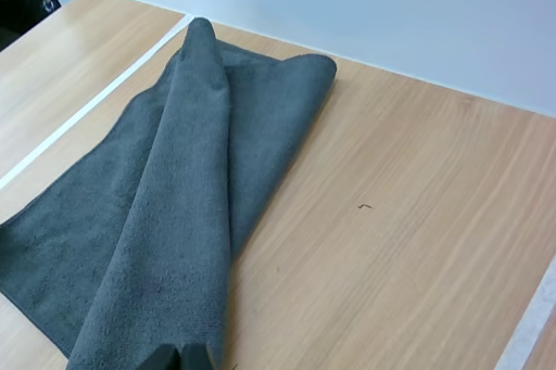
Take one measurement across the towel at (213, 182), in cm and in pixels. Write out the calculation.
True span ≈ 33.5 cm
Edge pixels: (53, 342), (334, 64)
Span in the image = √((334 − 53)² + (342 − 64)²) = 395 px
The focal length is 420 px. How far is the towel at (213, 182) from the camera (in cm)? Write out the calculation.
Distance = focal length × true span ÷ span in the image = 420 × 33.5 ÷ 395 = 35.6 cm
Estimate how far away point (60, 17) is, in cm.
58.3
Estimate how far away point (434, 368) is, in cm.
25.1
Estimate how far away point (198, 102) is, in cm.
38.0
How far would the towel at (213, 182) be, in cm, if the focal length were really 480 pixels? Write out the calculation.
Distance = focal length × true span ÷ span in the image = 480 × 33.5 ÷ 395 = 40.7 cm
